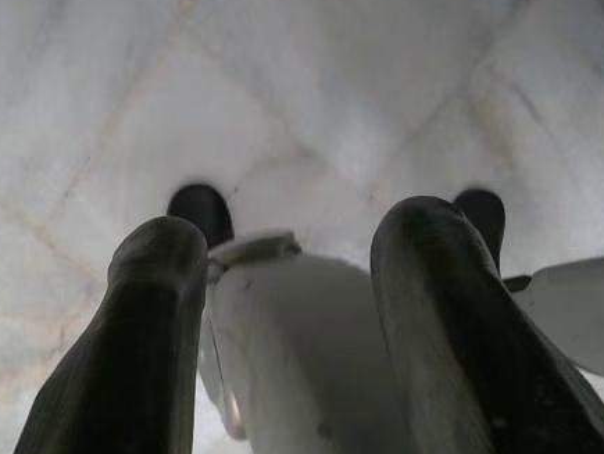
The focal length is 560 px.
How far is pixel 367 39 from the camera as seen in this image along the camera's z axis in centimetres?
60.0

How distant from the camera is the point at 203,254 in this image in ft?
0.316

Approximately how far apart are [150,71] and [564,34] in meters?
0.460

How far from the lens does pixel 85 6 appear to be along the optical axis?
1.748ft

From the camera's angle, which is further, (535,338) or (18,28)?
(18,28)

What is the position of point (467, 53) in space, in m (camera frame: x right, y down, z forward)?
(0.179, -0.190, 0.627)

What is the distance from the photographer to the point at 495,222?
0.659 metres

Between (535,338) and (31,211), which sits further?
(31,211)

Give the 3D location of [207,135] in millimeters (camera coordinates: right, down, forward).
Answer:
(-99, -96, 577)

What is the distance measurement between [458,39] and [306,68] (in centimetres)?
17.3

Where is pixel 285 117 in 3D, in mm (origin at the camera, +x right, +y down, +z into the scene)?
(-19, -116, 593)

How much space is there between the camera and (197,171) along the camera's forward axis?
0.580 metres

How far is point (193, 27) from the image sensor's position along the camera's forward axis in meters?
0.559

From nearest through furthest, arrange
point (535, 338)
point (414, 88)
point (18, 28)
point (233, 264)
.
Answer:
point (535, 338)
point (233, 264)
point (18, 28)
point (414, 88)

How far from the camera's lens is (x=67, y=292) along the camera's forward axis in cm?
57.0

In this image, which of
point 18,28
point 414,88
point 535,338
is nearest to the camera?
point 535,338

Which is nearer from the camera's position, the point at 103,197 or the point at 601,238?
the point at 103,197

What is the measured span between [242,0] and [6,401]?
19.54 inches

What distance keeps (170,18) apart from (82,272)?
0.279 meters

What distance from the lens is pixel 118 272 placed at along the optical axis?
0.083 meters

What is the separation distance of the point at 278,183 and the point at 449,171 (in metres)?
0.195

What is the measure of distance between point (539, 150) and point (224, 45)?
37.8 centimetres

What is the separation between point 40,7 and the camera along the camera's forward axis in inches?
20.61
